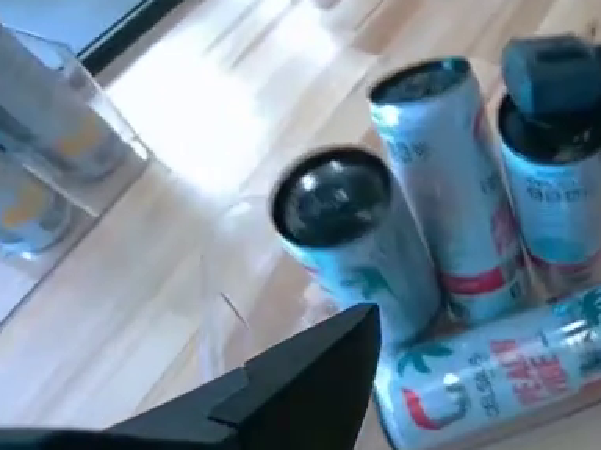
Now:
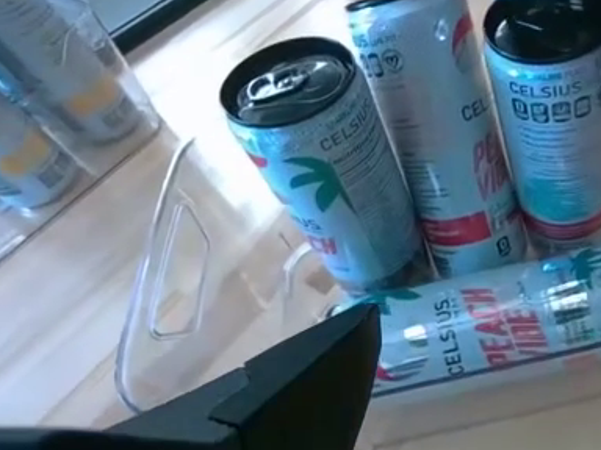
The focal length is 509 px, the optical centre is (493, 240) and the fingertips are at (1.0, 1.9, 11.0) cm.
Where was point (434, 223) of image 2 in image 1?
[454, 277]
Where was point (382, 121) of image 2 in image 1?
[407, 200]
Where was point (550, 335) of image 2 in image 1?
[570, 372]
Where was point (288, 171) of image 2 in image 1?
[338, 274]
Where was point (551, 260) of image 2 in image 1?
[561, 302]
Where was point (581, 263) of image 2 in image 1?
[589, 306]
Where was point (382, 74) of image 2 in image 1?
[410, 159]
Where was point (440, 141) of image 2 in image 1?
[461, 215]
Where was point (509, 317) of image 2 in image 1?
[534, 363]
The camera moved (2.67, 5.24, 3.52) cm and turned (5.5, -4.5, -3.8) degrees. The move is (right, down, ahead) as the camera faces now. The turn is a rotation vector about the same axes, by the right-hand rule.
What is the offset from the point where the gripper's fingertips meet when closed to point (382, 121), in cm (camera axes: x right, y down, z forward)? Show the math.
In image 1: (407, 200)
Lens distortion: small
Corrected for the turn = (407, 200) rotated by (-5.5, 4.5, 3.8) degrees = (449, 245)
Disparity in y = 245 − 121 = 124 px
Pixels from centre = 245 − 240 = 5 px
Depth = (focal length × move down − pixels from centre × move ahead) / disparity = (509 × 5.24 − 5 × 3.52) / 124 = (2667.16 − 17.6) / 124 = 2649.56 / 124 = 21.4 cm
Right of the camera = (x − centre x) × depth / focal length = (382 − 493) × 21.4 / 509 = -4.7 cm
Down from the camera = (y − centre y) × depth / focal length = (121 − 240) × 21.4 / 509 = -5.0 cm
From the fingertips = (right, down, depth) − fingertips = (-4.7, -5.0, 21.4) − (1.0, 1.9, 11.0) = (-5.7, -6.9, 10.4) cm
Would closing now pinch that exact spot? no
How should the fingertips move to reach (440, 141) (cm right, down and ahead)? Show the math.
In image 1: (461, 215)
Lens distortion: small
Corrected for the turn = (461, 215) rotated by (-5.5, 4.5, 3.8) degrees = (501, 263)
Disparity in y = 263 − 141 = 122 px
Pixels from centre = 263 − 240 = 23 px
Depth = (focal length × move down − pixels from centre × move ahead) / disparity = (509 × 5.24 − 23 × 3.52) / 122 = (2667.16 − 80.96) / 122 = 2586.2 / 122 = 21.2 cm
Right of the camera = (x − centre x) × depth / focal length = (440 − 493) × 21.2 / 509 = -2.2 cm
Down from the camera = (y − centre y) × depth / focal length = (141 − 240) × 21.2 / 509 = -4.1 cm
From the fingertips = (right, down, depth) − fingertips = (-2.2, -4.1, 21.2) − (1.0, 1.9, 11.0) = (-3.2, -6.0, 10.2) cm
Would closing now pinch that exact spot? no
